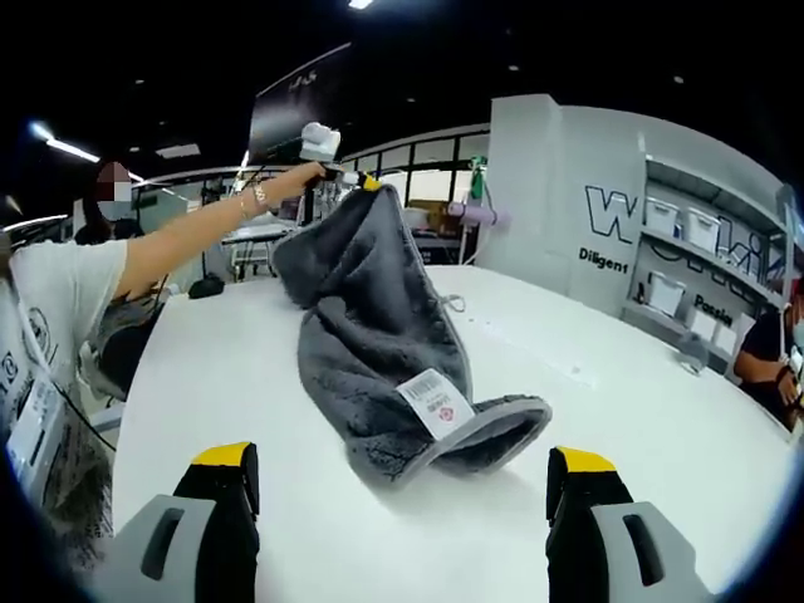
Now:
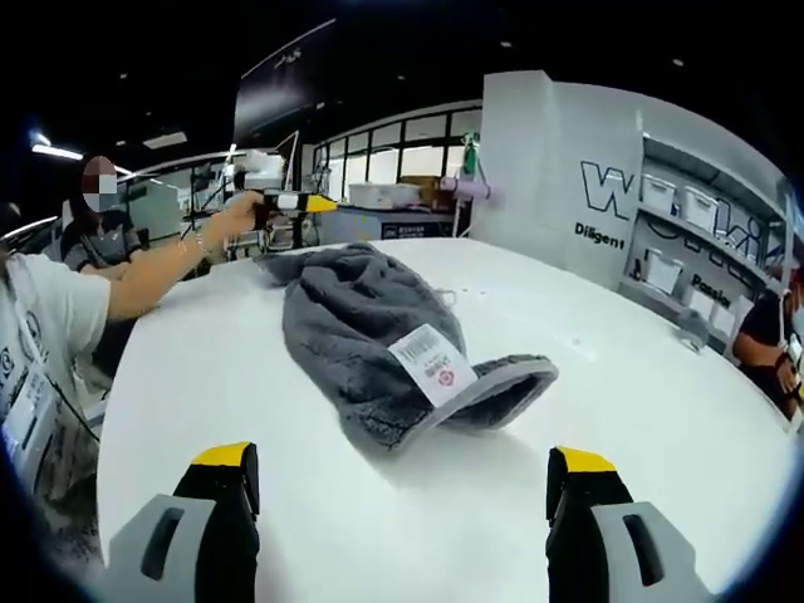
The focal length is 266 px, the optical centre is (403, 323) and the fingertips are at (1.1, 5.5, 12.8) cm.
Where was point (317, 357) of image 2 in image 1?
[326, 391]
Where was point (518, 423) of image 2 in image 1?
[515, 463]
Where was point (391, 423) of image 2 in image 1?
[396, 454]
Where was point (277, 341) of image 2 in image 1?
[290, 368]
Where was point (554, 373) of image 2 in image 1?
[548, 413]
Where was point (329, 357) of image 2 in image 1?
[337, 392]
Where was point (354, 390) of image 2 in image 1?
[360, 425]
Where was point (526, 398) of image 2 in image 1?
[523, 441]
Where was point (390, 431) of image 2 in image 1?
[393, 462]
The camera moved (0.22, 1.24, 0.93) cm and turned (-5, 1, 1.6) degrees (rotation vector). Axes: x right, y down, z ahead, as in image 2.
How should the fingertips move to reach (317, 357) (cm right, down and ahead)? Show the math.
In image 1: (326, 391)
Lens distortion: small
With the camera's turn undone = (326, 391) rotated by (5, -1, -1.6) degrees = (324, 369)
Parallax in y = 369 − 357 = 12 px
Pixels from centre = 369 − 323 = 46 px
Depth = (focal length × move down − pixels from centre × move ahead) / parallax = (266 × 1.24 − 46 × 0.93) / 12 = (329.84 − 42.78) / 12 = 287.06 / 12 = 23.9 cm
Right of the camera ≈ -8.1 cm
Down from the camera ≈ 3.2 cm
From the fingertips = (right, down, depth) − fingertips = (-8.1, 3.2, 23.9) − (1.1, 5.5, 12.8) = (-9.2, -2.3, 11.1) cm
Is that point where the fingertips would close? no
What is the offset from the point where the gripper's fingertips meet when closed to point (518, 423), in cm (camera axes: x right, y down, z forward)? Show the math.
In image 1: (515, 463)
Lens distortion: too large to triangulate
Depth by eye ≈ 20.8 cm
Right of the camera ≈ 10.2 cm
Down from the camera ≈ 8.9 cm
From the fingertips = (right, down, depth) − fingertips = (10.2, 8.9, 20.8) − (1.1, 5.5, 12.8) = (9.1, 3.4, 8.0) cm
Is that point where the fingertips would close? no
